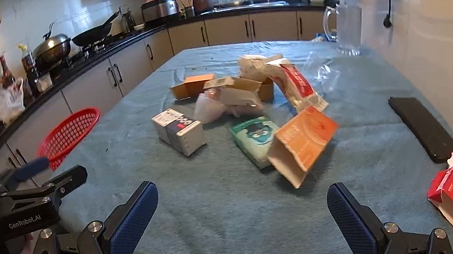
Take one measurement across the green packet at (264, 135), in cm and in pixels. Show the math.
Real size: about 5.6 cm
Edges: (243, 153), (277, 125)
Apparent size = sqrt((277 - 243)^2 + (153 - 125)^2) = 44 px
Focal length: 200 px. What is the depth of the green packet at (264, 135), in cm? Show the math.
Distance = focal length * real size / apparent size = 200 * 5.6 / 44 = 25.5 cm
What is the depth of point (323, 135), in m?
0.22
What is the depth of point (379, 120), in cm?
26.8
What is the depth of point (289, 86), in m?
0.29
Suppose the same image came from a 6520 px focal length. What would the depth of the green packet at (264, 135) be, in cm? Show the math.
Distance = focal length * real size / apparent size = 6520 * 5.6 / 44 = 829.8 cm
